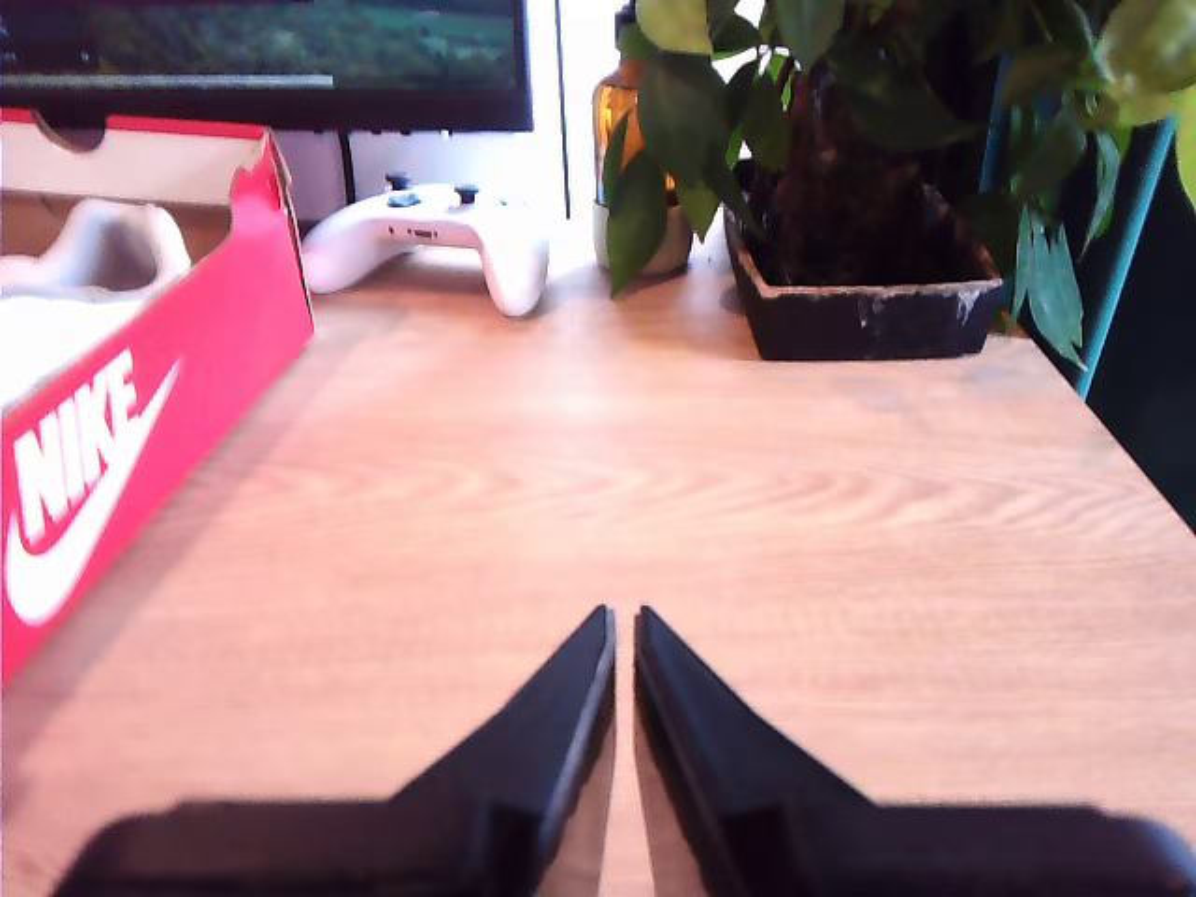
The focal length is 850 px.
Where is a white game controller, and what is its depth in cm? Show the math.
Pixel: (400, 219)
Opposite edges: (312, 228), (546, 256)
Apparent size = √((546 - 312)² + (256 - 228)²) = 236 px
Physical size ≈ 14.6 cm
Depth = focal length × physical size / apparent size = 850 × 14.6 / 236 = 52.6 cm
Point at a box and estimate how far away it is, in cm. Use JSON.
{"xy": [98, 447], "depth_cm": 30.9}
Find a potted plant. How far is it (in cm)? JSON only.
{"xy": [853, 260], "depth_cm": 48.6}
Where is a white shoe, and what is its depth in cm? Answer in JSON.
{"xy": [118, 253], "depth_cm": 37.1}
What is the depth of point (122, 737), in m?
0.26
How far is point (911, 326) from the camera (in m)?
0.42
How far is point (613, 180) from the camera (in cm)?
48.9
